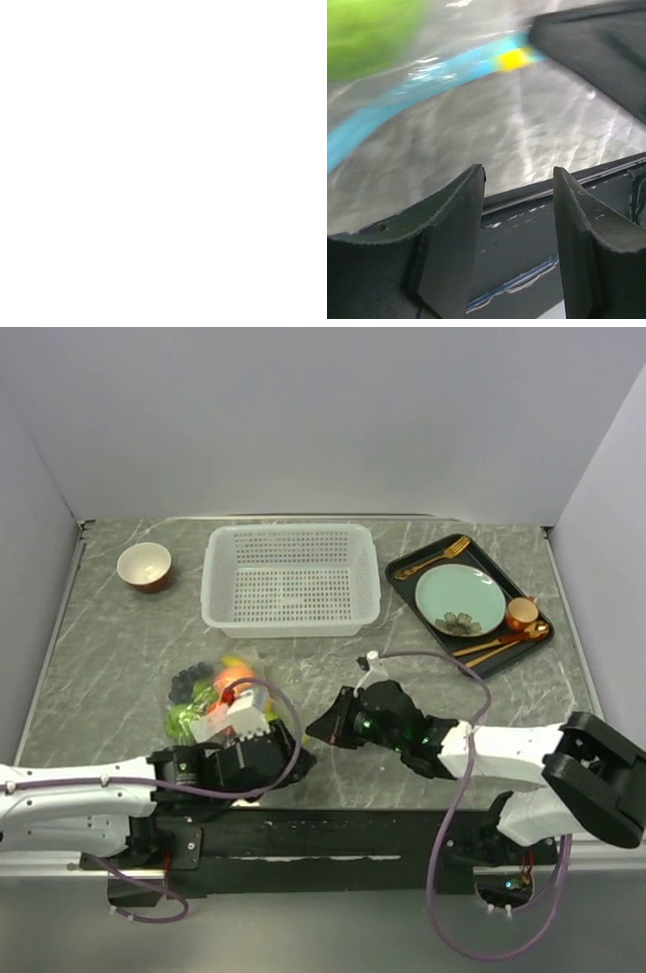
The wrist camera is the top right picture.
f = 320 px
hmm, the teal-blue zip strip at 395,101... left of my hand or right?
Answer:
Confirmed: left.
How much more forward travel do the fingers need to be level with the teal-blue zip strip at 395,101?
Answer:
Something like 4.6 cm.
